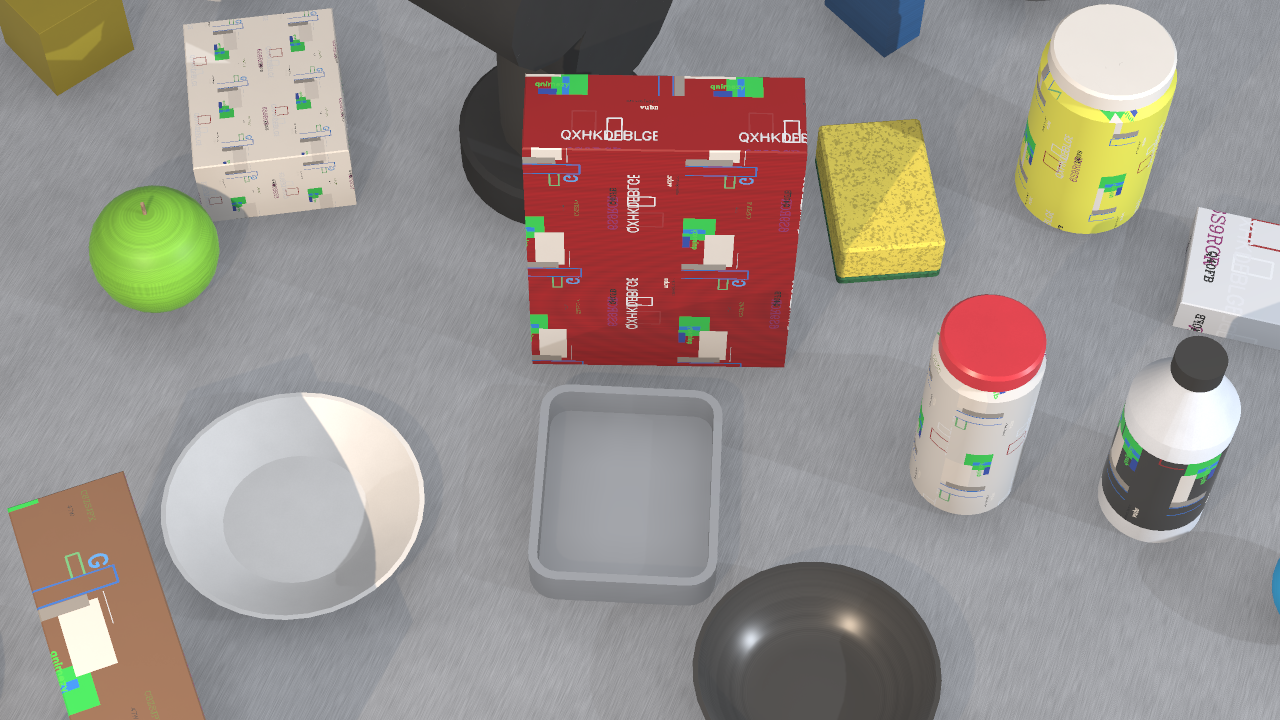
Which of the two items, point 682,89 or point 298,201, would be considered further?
point 298,201

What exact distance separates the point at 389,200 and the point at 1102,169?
1.535 feet

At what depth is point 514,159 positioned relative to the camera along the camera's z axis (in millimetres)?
1578

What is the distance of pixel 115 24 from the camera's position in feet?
5.387

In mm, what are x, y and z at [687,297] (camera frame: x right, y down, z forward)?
(29, -38, 1467)

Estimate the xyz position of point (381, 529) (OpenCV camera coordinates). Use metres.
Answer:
(-0.156, 0.103, 1.452)

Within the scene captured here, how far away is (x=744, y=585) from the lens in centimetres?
140.4

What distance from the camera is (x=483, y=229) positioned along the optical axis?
158.9 cm

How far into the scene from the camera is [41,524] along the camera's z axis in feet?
4.039

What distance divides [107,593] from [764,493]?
17.30 inches

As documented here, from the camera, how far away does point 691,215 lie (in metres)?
1.398

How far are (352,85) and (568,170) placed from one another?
13.50 inches

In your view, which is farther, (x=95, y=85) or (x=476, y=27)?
(x=95, y=85)

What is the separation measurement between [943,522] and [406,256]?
39.3 centimetres

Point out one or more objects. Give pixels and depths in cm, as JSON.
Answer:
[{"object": "tray", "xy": [626, 495], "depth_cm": 147.4}, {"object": "plate", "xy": [292, 506], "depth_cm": 146.6}]

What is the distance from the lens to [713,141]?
135.2 cm

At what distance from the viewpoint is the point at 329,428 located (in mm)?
1487
